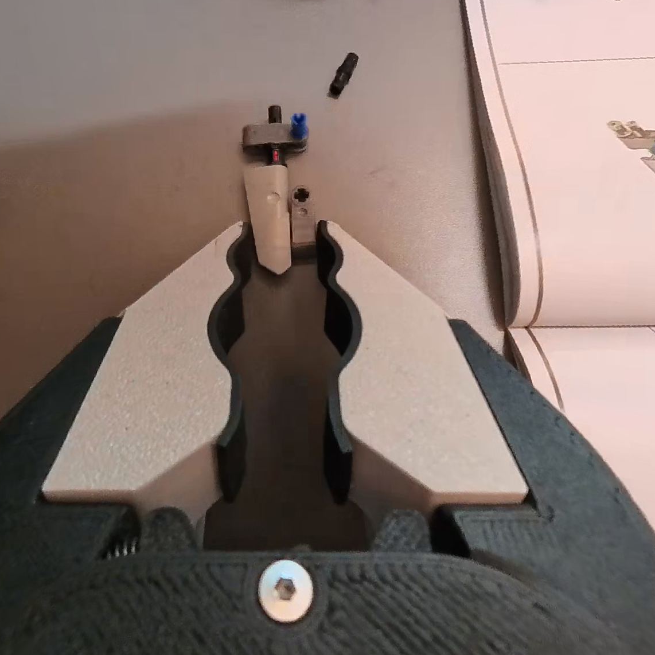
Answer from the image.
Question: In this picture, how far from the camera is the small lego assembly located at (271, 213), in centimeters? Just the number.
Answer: 14.9

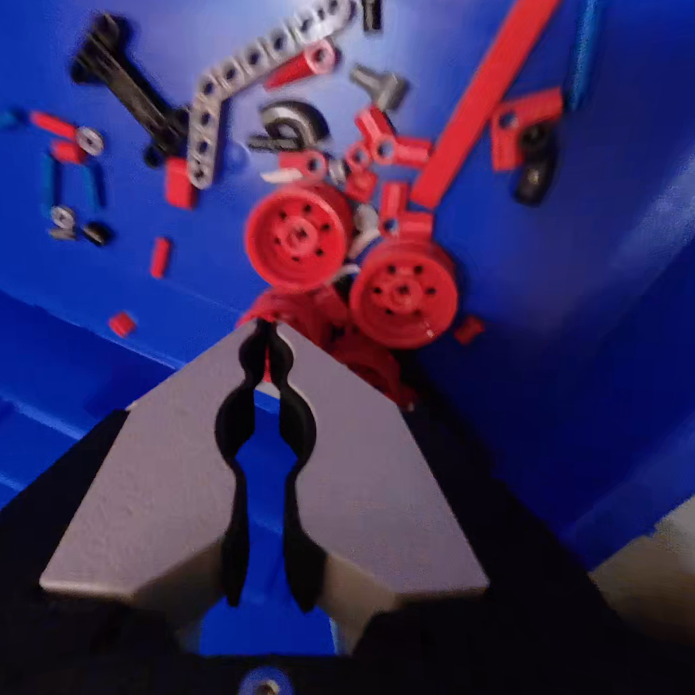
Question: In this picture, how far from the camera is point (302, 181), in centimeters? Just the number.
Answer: 15.0

